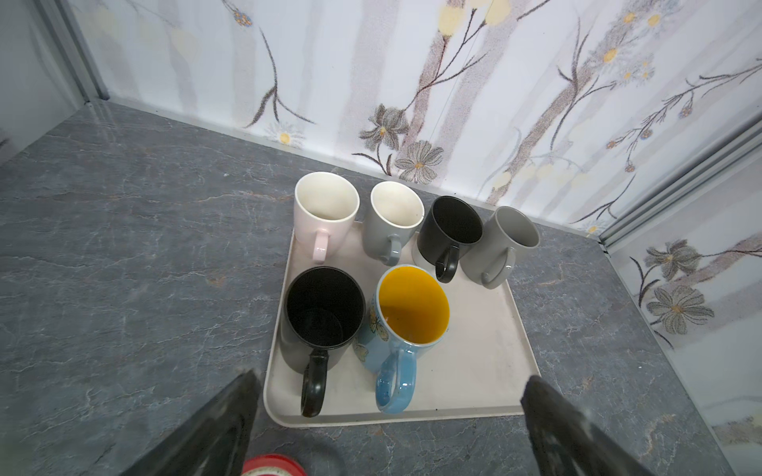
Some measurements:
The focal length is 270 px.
does the gripper's pointing line pass within 4 cm of the pale pink mug at (326, 199)
Answer:
No.
Report the depth value at the pale pink mug at (326, 199).
Answer:
37.1 cm.
Distance the end effector must still advance to draw level with the beige tray at (474, 372)?
Answer:
18.5 cm.
fingertips—the black mug at (324, 309) distance?
Answer:
25.8 cm.
How far should you strafe to line up with the beige tray at (474, 372)?
Answer:
12.0 cm to the right.
